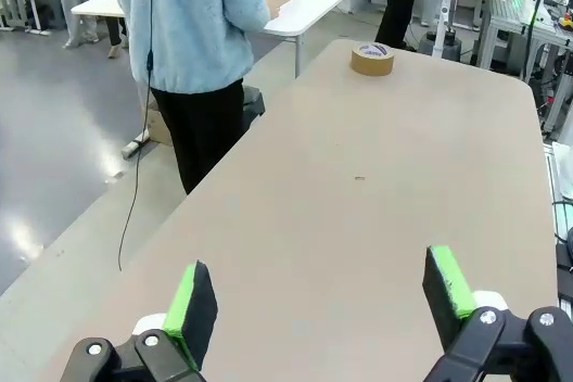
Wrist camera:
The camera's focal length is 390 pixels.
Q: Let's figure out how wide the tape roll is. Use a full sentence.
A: Side to side, the width of the tape roll is about 4.1 inches.
